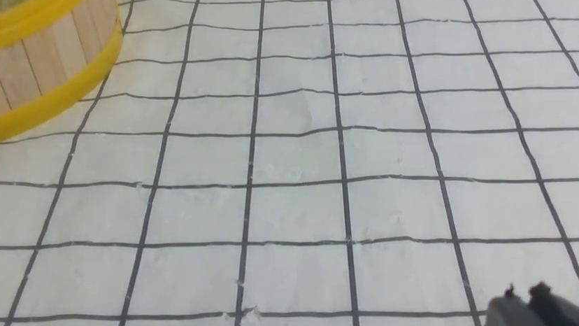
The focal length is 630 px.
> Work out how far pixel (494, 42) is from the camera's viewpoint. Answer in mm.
Depth: 387 millimeters.
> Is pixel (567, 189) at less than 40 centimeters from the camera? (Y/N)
Y
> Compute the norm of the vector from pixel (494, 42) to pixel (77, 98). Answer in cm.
Close to 25.1 centimeters.
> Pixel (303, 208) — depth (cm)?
I'd say 29.5 centimeters.
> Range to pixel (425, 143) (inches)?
Estimated at 12.7 inches.
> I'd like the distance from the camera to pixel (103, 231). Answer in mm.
I'd say 295 millimeters.
